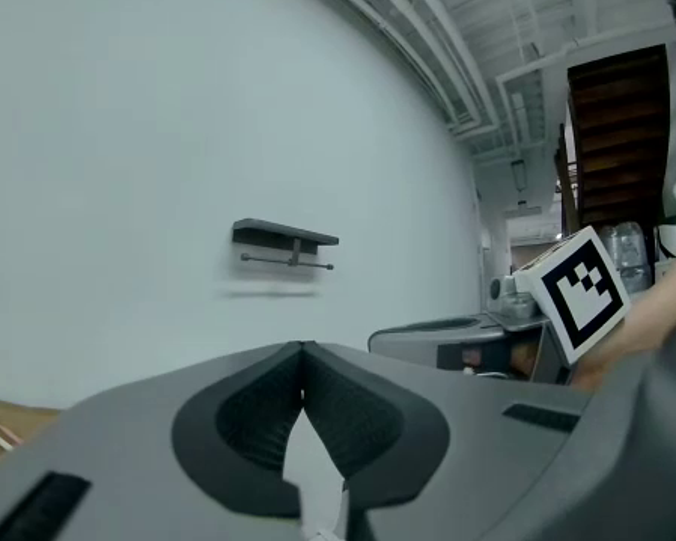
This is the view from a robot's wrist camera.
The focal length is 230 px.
Input: Could you figure out which of the spot at pixel x=113, y=217 and the spot at pixel x=164, y=360 is farther away?
Output: the spot at pixel x=164, y=360
Input: Report the depth value at the spot at pixel x=363, y=94. Report lengths in centimetres.
Output: 94.1 centimeters
Input: Distance of the spot at pixel x=191, y=50 from the lens? Report lengths in centimetres.
Output: 36.6 centimeters
